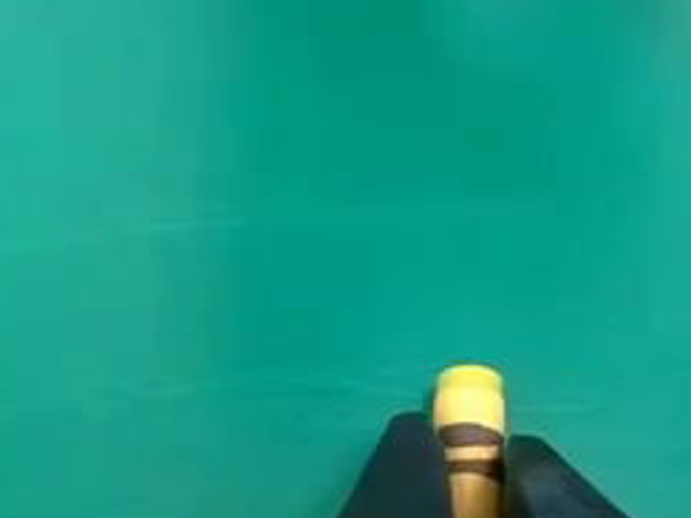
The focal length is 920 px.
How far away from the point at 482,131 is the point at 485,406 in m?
0.047

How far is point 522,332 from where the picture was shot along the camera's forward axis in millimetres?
117

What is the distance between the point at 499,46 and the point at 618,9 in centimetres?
2.4

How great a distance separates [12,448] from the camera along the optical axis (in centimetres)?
10.0

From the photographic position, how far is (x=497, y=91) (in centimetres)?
14.0

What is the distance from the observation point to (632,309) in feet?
0.399

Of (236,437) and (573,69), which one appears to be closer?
(236,437)

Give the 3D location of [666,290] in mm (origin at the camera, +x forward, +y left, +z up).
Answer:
(124, -44, -4)

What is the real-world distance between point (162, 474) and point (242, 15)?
7.1cm

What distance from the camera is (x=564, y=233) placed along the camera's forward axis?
0.416 feet

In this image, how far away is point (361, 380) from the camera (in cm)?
11.0

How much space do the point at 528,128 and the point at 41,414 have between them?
3.08 inches

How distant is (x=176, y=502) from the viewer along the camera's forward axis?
0.099 metres

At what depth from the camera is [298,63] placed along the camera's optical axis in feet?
0.447

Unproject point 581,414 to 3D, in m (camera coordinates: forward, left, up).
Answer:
(0.112, -0.029, -0.019)
